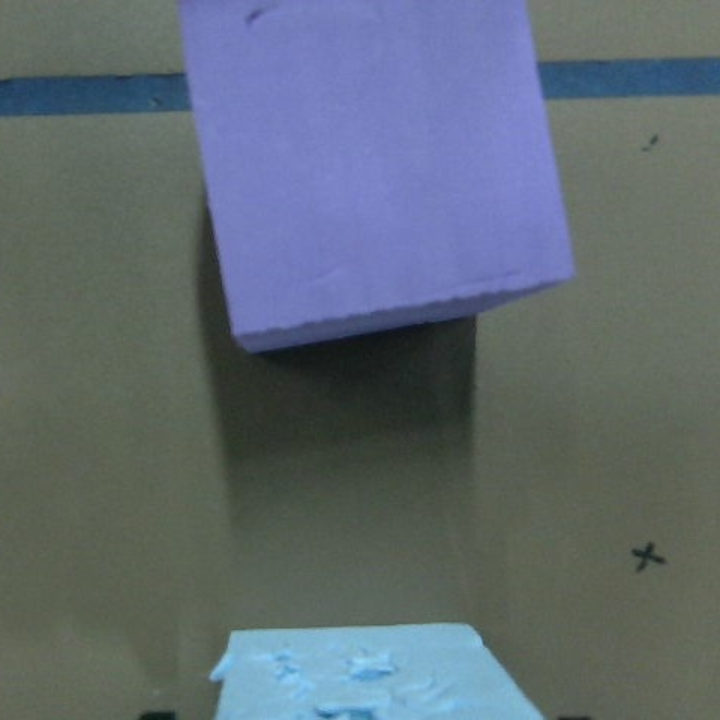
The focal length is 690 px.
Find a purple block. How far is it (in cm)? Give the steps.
Location: (378, 156)
Endpoints: (206, 178), (546, 119)
Apparent size = sqrt((546 - 206)^2 + (178 - 119)^2) = 345 px
Real size ≈ 5.9 cm
Distance from the camera = focal length * real size / apparent size = 690 * 5.9 / 345 = 11.8 cm
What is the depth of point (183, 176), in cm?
17.7
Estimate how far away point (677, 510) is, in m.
0.18
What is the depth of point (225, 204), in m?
0.12
